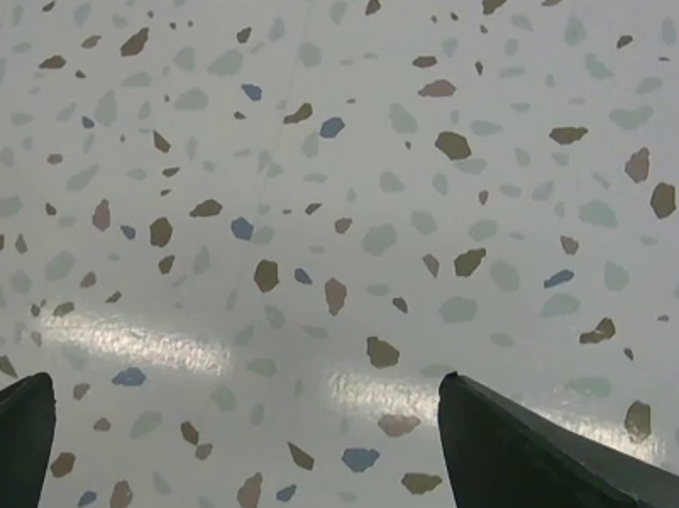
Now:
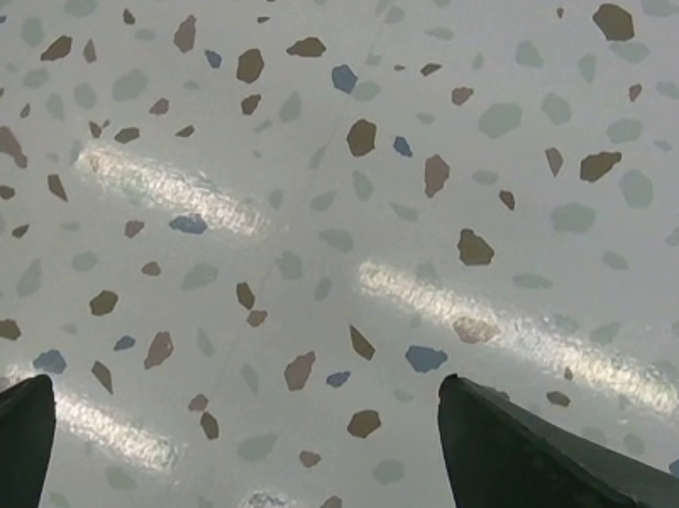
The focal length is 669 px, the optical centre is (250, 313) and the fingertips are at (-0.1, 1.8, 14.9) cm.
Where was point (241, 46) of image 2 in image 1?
[150, 217]
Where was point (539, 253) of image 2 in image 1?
[437, 345]
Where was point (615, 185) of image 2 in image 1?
[487, 275]
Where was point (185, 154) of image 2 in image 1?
[116, 317]
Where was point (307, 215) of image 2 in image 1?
[232, 351]
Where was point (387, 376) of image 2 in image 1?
[330, 481]
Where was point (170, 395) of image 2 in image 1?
out of view
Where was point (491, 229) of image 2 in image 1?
[392, 332]
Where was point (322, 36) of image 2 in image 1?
[217, 197]
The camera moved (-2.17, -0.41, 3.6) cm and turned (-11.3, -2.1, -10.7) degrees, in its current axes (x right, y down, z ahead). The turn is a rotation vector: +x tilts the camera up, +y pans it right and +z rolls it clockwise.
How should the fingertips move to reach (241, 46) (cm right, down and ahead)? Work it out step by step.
Same point in image 1: (150, 217)
Lens distortion: small
With the camera's turn undone = (150, 217) rotated by (11.3, 2.1, 10.7) degrees = (203, 62)
Shift in x = 203 − 241 = -38 px
Pixels from centre = 203 − 250 = -47 px
Depth = (focal length × move right − pixels from centre × move ahead) / shift = (669 × (-2.17) − (-47) × 3.6) / (-38) = (-1451.73 − (-169.2)) / (-38) = -1282.53 / (-38) = 33.8 cm
Right of the camera ≈ -0.5 cm
Down from the camera ≈ -13.6 cm
Offset = (right, down, depth) − fingertips = (-0.5, -13.6, 33.8) − (-0.1, 1.8, 14.9) = (-0.4, -15.4, 18.9) cm
Would the fingertips close on that exact spot? no
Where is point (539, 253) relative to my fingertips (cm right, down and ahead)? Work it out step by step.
Same point in image 1: (437, 345)
Lens distortion: small
With the camera's turn undone = (437, 345) rotated by (11.3, 2.1, 10.7) degrees = (468, 250)
Shift in x = 468 − 539 = -71 px
Pixels from centre = 468 − 250 = 218 px
Depth = (focal length × move right − pixels from centre × move ahead) / shift = (669 × (-2.17) − 218 × 3.6) / (-71) = (-1451.73 − 784.8) / (-71) = -2236.53 / (-71) = 31.5 cm
Right of the camera = (x − centre x) × depth / focal length = (539 − 250) × 31.5 / 669 = 13.6 cm
Down from the camera = (y − centre y) × depth / focal length = (253 − 313) × 31.5 / 669 = -2.8 cm
Offset = (right, down, depth) − fingertips = (13.6, -2.8, 31.5) − (-0.1, 1.8, 14.9) = (13.7, -4.6, 16.6) cm
Would the fingertips close on that exact spot? no
